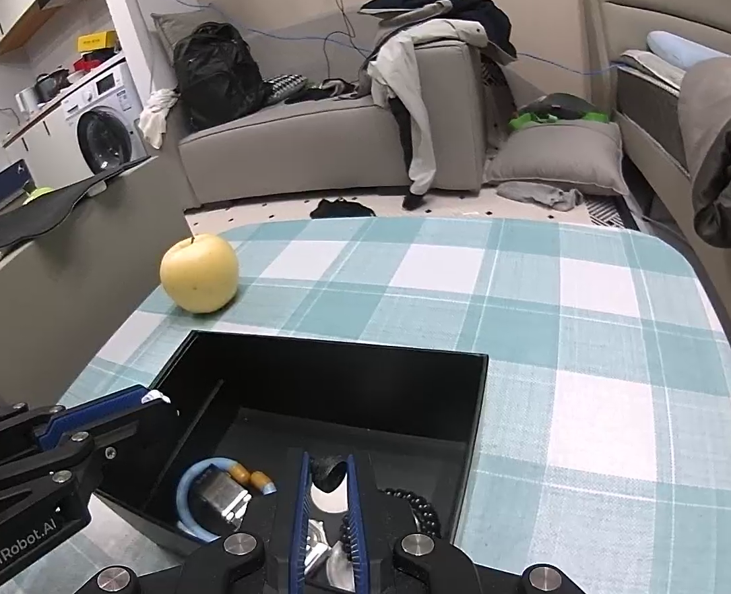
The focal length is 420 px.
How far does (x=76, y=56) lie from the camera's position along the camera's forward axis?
2.023m

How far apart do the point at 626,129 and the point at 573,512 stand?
1.502 metres

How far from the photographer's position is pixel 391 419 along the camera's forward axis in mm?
228

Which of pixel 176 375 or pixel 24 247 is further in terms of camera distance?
pixel 24 247

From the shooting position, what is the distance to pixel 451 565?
0.068 meters

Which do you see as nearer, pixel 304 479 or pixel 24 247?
pixel 304 479

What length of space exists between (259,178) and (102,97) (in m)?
1.104

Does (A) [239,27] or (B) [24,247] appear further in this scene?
(A) [239,27]

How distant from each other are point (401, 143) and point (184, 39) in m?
0.979

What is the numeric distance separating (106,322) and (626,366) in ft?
1.723

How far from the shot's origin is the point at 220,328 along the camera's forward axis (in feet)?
1.188

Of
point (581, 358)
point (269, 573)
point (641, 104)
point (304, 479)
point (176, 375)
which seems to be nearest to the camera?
point (269, 573)

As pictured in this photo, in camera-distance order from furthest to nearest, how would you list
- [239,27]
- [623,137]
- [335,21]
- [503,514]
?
[239,27], [335,21], [623,137], [503,514]

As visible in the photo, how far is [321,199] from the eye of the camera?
149.0 cm

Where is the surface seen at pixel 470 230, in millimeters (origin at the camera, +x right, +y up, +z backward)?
(111, 72, -427)

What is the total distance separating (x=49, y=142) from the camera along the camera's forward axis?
1949 mm

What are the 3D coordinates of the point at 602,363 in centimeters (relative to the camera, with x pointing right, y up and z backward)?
(16.7, -4.1, -25.4)

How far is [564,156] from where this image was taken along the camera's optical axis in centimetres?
116.8

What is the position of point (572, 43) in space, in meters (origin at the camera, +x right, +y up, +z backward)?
(0.887, 1.102, -1.365)

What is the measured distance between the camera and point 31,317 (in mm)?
339

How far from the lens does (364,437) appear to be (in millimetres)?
238

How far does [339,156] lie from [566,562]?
134.7 cm

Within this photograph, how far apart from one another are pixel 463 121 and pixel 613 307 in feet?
3.409
